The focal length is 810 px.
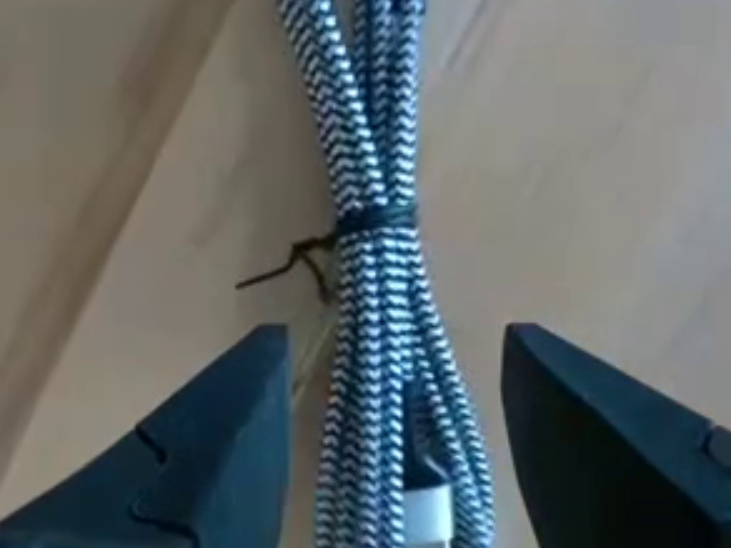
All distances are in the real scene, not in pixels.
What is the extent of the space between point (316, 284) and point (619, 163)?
0.202ft

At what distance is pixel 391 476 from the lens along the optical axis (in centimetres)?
14.2

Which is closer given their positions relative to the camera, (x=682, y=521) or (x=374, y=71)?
(x=682, y=521)

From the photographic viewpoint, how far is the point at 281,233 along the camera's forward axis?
0.498 feet

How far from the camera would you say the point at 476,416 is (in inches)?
6.27

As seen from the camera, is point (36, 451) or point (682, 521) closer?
point (682, 521)

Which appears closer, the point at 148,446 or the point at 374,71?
the point at 148,446

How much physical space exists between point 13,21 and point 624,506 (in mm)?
128

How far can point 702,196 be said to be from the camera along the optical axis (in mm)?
156

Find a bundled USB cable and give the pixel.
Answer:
[371, 216]

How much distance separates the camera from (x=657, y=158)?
0.506 feet

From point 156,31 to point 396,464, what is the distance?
0.088 m

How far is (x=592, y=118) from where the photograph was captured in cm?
15.2

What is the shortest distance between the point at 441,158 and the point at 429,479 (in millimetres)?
59

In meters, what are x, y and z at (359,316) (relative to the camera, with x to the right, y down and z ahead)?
(-0.001, 0.007, 0.141)

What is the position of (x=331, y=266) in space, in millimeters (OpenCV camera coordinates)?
(-6, -2, 150)

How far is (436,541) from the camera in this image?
15.3cm

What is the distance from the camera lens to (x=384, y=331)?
14.1 centimetres
